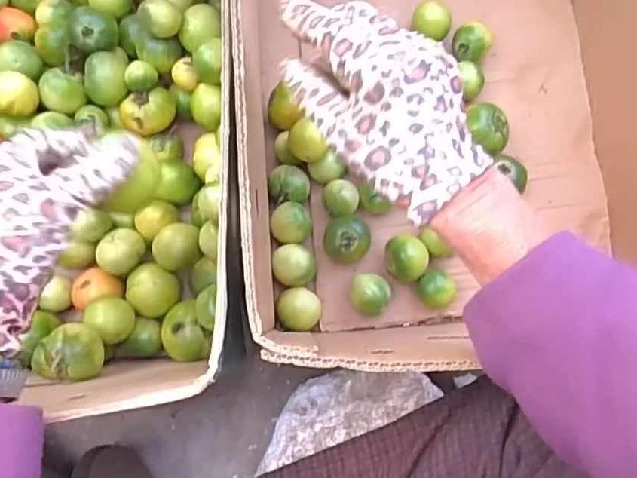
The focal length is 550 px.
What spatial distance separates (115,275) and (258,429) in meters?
0.190

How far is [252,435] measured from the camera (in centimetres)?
51.3

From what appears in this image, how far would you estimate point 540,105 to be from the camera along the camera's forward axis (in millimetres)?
557

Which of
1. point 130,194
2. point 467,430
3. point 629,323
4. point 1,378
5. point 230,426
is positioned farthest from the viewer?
point 230,426

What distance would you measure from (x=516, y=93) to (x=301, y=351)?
39.4cm

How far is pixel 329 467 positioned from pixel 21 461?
0.220 meters

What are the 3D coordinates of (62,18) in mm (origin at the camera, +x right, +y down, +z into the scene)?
(-232, -200, 510)

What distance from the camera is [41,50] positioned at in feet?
1.646

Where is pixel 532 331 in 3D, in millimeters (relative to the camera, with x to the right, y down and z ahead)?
(109, 47, 274)

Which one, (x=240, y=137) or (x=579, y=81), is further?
(x=579, y=81)

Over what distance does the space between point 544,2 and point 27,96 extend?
509mm

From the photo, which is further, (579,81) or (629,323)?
(579,81)

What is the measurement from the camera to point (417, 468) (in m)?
0.383

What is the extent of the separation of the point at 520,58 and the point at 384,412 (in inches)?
15.06

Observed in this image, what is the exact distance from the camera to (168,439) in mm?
513

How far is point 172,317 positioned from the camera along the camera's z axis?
1.530 feet

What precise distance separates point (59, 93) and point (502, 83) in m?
0.423

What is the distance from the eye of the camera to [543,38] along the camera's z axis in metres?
0.564

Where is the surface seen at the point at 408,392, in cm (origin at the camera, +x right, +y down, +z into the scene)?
(7.5, 12.8, 45.5)

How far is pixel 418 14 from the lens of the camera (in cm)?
53.5

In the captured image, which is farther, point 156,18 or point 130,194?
point 156,18

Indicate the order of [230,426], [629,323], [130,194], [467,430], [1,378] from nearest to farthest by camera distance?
[629,323], [1,378], [130,194], [467,430], [230,426]

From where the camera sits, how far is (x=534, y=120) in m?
0.554
